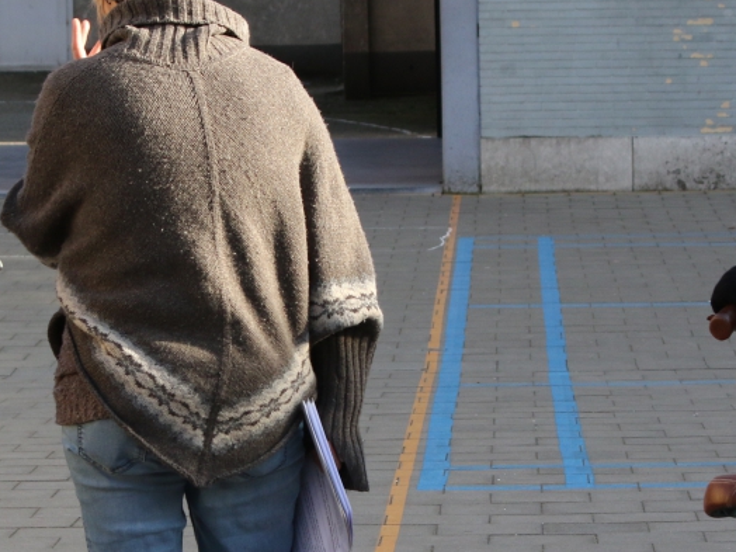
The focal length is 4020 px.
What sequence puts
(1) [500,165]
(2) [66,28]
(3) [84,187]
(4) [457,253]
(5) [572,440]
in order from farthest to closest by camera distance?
(2) [66,28], (1) [500,165], (4) [457,253], (5) [572,440], (3) [84,187]

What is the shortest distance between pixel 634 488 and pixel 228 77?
830 cm

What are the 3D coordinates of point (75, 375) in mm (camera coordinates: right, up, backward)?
(-531, -181, -7285)

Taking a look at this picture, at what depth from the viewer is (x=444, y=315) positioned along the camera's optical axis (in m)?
23.5

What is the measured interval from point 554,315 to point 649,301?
876mm

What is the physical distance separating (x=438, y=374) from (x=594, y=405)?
73.4 inches

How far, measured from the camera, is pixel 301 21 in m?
62.8

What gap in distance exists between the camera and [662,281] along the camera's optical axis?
25323mm

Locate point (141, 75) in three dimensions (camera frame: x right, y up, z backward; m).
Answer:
(-0.39, 0.35, -7.01)

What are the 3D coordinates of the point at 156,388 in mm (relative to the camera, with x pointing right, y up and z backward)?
(-372, -198, -7075)

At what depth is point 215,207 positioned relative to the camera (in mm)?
7021

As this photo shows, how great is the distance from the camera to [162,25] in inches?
281

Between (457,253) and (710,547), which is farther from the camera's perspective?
(457,253)

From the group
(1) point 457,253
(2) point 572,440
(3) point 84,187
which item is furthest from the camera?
(1) point 457,253

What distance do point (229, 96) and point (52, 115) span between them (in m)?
0.31

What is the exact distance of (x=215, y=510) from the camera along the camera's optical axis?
734cm

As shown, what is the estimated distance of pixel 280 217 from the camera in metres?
7.18

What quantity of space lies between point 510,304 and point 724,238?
4.92 m

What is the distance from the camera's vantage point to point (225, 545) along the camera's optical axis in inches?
290

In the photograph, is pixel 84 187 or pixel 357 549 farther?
pixel 357 549

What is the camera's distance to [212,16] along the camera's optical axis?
7263mm

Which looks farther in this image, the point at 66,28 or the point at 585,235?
the point at 66,28

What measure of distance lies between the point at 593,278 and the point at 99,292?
61.2 feet
